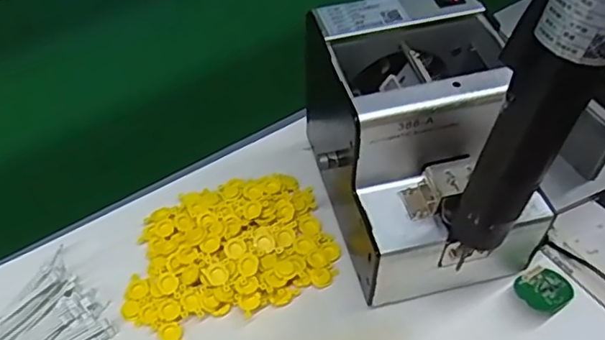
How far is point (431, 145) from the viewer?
0.433 meters

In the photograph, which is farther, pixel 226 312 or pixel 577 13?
pixel 226 312

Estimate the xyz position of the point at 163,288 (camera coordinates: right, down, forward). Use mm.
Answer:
(-107, 91, 436)

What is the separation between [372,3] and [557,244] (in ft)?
0.785

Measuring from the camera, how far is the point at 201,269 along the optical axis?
1.433 ft

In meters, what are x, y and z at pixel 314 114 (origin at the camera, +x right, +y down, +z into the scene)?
(0.010, -0.049, 0.515)

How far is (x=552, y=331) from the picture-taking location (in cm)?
41.7

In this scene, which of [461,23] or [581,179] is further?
[581,179]

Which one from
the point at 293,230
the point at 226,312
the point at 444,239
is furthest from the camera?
the point at 293,230

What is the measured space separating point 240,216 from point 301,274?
7.0 centimetres

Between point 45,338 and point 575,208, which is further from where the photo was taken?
point 575,208

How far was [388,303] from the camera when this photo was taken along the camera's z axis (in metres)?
0.432

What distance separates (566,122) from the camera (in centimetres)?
28.5

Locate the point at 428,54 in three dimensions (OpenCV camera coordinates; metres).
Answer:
(0.095, -0.088, 0.449)

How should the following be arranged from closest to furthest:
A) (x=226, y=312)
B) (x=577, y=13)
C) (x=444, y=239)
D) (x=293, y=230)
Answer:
(x=577, y=13) < (x=444, y=239) < (x=226, y=312) < (x=293, y=230)

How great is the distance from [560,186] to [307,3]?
67.2cm

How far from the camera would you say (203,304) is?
425 mm

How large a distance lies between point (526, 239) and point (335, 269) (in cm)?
14.1

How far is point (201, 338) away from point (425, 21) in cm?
27.9

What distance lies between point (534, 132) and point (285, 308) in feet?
0.732

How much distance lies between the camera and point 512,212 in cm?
33.6

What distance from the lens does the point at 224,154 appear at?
1.828ft

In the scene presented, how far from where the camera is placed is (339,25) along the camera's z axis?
0.418 m
